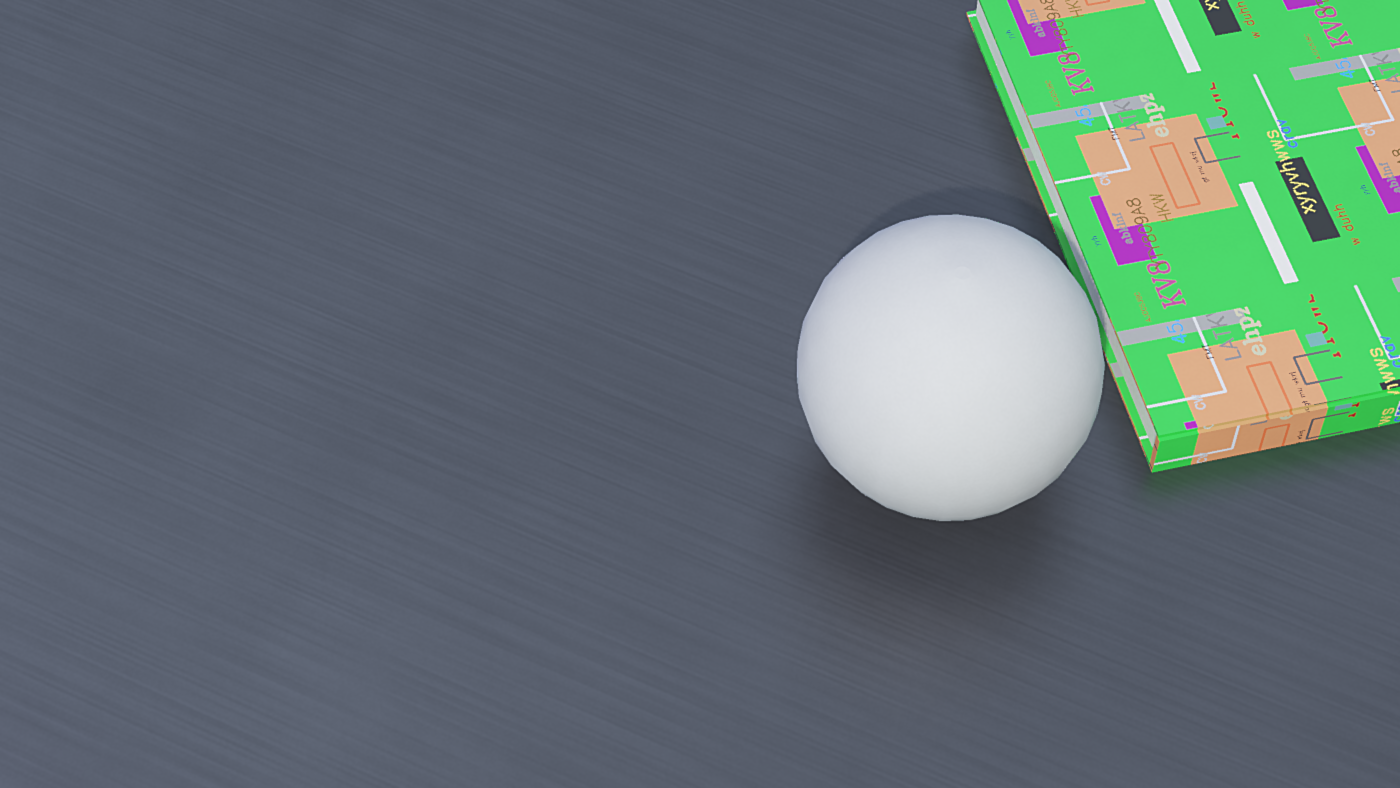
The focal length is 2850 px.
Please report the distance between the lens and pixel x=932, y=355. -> Pixel x=932, y=355 sits about 58.9 centimeters away.
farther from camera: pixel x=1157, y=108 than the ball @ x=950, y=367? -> Yes
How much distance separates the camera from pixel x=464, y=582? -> Roughly 62.8 centimeters from the viewpoint.
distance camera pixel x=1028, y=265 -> Depth: 60.1 centimeters.
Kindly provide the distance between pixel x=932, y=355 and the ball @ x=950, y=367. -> Looks like 0.4 centimeters.
